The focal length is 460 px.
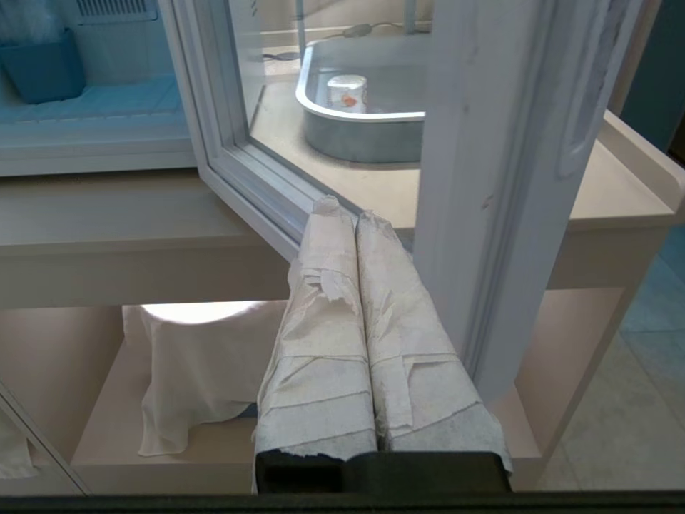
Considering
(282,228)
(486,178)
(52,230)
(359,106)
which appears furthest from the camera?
(359,106)

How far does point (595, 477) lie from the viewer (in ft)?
3.821

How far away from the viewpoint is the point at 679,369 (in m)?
1.384

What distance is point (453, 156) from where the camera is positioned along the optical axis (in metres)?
0.205

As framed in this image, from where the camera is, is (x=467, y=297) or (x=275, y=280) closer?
(x=467, y=297)

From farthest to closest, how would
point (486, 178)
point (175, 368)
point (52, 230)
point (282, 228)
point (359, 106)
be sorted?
point (175, 368), point (359, 106), point (52, 230), point (282, 228), point (486, 178)

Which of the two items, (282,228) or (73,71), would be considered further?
(73,71)

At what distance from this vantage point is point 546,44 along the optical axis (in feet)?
0.517

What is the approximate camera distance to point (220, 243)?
0.465m

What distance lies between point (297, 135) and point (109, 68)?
31.0 centimetres

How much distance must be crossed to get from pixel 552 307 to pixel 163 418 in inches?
26.23

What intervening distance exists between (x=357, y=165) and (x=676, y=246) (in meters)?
1.655

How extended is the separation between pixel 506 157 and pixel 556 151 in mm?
19

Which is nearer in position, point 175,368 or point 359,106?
point 359,106

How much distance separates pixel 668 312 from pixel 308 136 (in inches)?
57.21

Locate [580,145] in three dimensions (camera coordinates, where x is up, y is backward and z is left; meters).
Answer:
(0.043, -0.186, -0.092)

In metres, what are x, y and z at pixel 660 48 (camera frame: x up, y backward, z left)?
(0.733, -1.710, -1.116)

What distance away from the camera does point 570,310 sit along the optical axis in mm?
678

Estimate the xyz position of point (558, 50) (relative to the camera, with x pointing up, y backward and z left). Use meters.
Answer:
(0.068, -0.159, -0.071)

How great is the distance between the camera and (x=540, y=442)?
790 mm

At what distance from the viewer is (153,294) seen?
51.2 centimetres

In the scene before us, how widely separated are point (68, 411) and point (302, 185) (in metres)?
0.683

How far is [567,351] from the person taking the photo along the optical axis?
27.32 inches
